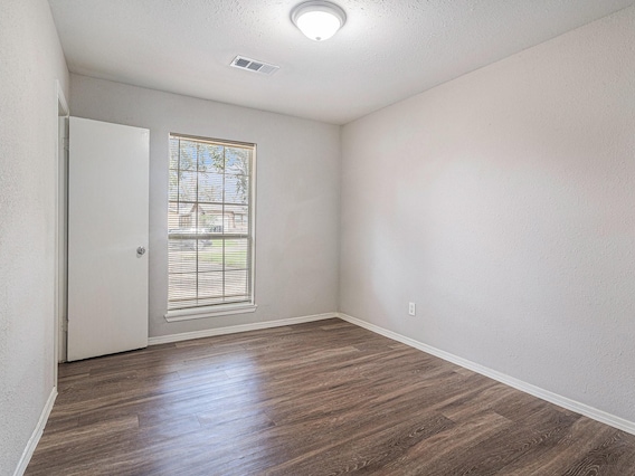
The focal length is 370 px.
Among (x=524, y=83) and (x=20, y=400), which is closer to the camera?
(x=20, y=400)

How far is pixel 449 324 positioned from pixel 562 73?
2200 millimetres

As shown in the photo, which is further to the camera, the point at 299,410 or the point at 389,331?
the point at 389,331

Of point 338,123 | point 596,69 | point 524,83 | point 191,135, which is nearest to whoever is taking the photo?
point 596,69

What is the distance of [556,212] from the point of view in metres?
2.59

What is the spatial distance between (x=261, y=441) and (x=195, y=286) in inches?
94.2

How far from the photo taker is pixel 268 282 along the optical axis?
4533 mm

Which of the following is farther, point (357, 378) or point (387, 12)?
point (357, 378)

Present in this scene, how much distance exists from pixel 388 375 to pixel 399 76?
262 cm

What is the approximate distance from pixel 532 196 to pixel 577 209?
333 millimetres

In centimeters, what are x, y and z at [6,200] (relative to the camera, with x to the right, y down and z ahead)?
(-128, -15, 160)

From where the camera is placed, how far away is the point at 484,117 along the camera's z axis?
3.09 m

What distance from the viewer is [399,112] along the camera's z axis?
13.1 feet

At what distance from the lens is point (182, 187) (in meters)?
4.07

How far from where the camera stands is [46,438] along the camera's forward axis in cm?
216

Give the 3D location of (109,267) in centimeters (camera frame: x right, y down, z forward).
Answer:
(-188, 27, 348)

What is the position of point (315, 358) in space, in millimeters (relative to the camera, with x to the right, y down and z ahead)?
(-12, 1111, 3460)

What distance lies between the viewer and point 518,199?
9.31 ft

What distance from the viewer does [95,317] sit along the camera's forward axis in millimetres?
3433

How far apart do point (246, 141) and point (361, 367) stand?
2.76 meters

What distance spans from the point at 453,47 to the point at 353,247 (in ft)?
8.42

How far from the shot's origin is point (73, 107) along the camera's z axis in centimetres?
351

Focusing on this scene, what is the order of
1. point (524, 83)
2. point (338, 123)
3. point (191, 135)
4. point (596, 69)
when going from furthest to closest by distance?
point (338, 123)
point (191, 135)
point (524, 83)
point (596, 69)
